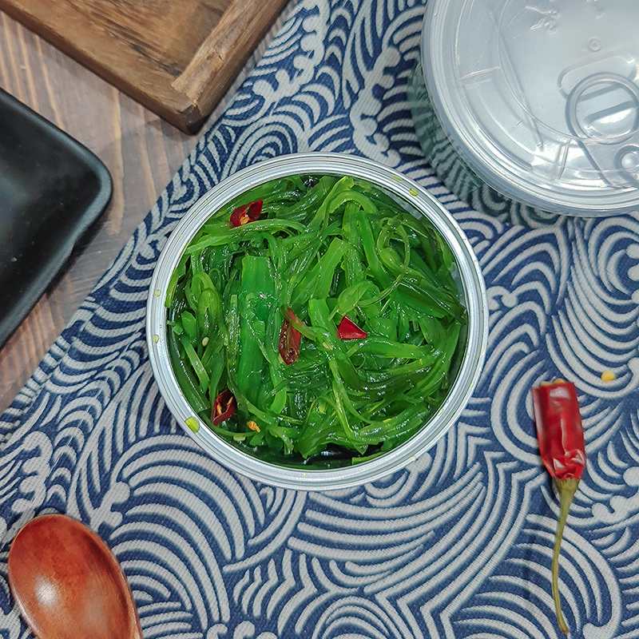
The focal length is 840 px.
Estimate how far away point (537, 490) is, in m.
0.23
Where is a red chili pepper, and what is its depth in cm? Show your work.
Pixel: (559, 456)
Edge pixels: (559, 379), (564, 631)
Span in pixels = √((564 - 559)² + (631 - 379)²) = 252 px
Actual span ≈ 6.9 cm
Distance from the camera = focal length · actual span / span in pixels = 840 · 6.9 / 252 = 23.0 cm
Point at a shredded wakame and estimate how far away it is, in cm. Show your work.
Pixel: (319, 287)
Edge pixels: (170, 343), (458, 302)
Span in pixels = √((458 - 170)² + (343 - 302)²) = 291 px
Actual span ≈ 7.4 cm
Distance from the camera = focal length · actual span / span in pixels = 840 · 7.4 / 291 = 21.4 cm
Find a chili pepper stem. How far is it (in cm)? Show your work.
Pixel: (563, 515)
Edge pixels: (561, 630), (566, 478)
Span in pixels = √((566 - 561)² + (630 - 478)²) = 152 px
Actual span ≈ 4.1 cm
Distance from the camera = focal length · actual span / span in pixels = 840 · 4.1 / 152 = 22.7 cm
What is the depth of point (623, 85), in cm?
21.1
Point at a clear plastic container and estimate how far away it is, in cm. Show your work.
Pixel: (410, 204)
Edge pixels: (156, 376), (479, 268)
Span in pixels = √((479 - 156)² + (376 - 268)²) = 341 px
Actual span ≈ 8.6 cm
Distance from the camera = focal length · actual span / span in pixels = 840 · 8.6 / 341 = 21.2 cm
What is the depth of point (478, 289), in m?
0.21
